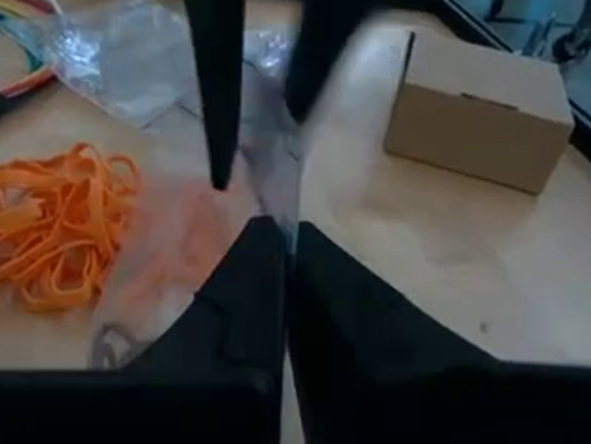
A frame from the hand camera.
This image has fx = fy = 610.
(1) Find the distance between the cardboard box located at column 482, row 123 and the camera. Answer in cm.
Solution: 37.3 centimetres
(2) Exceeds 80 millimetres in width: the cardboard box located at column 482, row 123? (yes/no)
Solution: Yes
